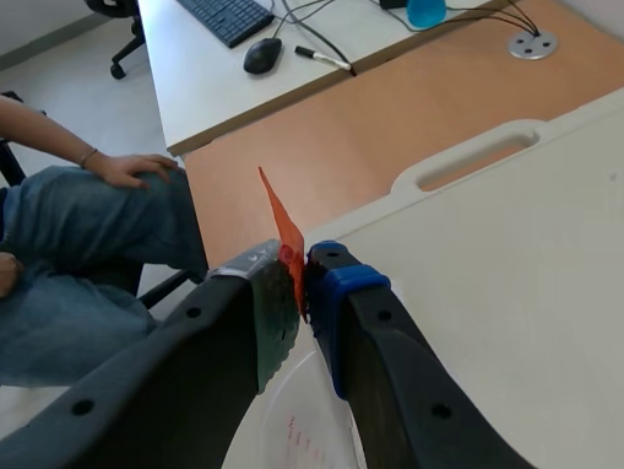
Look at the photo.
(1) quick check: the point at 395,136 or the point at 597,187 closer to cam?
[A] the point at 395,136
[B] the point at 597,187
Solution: [B] the point at 597,187
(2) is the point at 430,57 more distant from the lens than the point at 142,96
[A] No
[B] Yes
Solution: [A] No
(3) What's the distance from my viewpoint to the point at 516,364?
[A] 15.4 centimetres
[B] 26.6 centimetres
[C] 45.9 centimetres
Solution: [B] 26.6 centimetres
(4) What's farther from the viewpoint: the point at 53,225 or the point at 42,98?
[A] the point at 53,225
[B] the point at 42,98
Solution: [B] the point at 42,98
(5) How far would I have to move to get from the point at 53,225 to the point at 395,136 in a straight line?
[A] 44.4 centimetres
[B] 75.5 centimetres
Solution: [B] 75.5 centimetres
